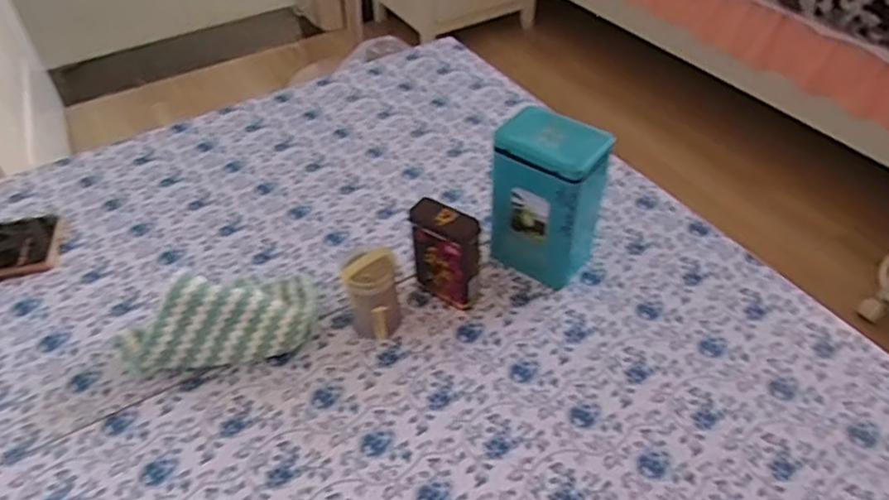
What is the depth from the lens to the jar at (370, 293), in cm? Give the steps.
Edges: (363, 250), (384, 339)
Actual size across the view ≈ 7.8 cm
Apparent size = √((384 - 363)² + (339 - 250)²) = 91 px
Focal length ≈ 650 px
Distance = focal length × actual size / apparent size = 650 × 7.8 / 91 = 55.7 cm
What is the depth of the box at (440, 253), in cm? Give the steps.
Edges: (445, 205), (442, 300)
Actual size across the view ≈ 8.4 cm
Apparent size = √((445 - 442)² + (300 - 205)²) = 95 px
Distance = focal length × actual size / apparent size = 650 × 8.4 / 95 = 57.5 cm
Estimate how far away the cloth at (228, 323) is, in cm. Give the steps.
Edges: (112, 338), (318, 309)
Actual size across the view ≈ 17.9 cm
Apparent size = √((318 - 112)² + (338 - 309)²) = 208 px
Distance = focal length × actual size / apparent size = 650 × 17.9 / 208 = 55.9 cm
